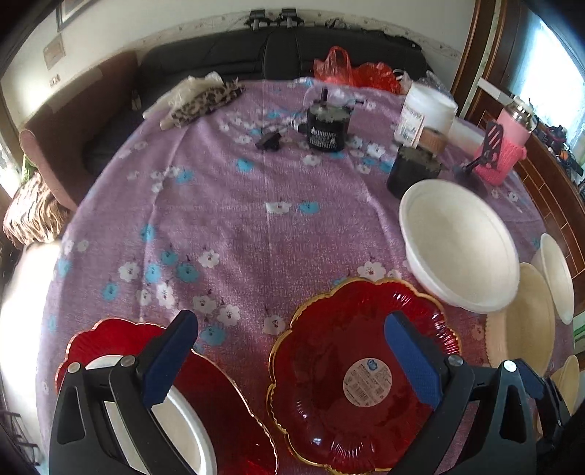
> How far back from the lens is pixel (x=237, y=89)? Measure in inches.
about 14.9 inches
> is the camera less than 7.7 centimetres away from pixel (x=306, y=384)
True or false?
false
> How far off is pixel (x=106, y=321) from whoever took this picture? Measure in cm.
about 12.3 centimetres
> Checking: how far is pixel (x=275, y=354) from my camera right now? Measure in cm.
about 14.2 centimetres
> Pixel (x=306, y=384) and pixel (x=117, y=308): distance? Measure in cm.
about 19.4 centimetres
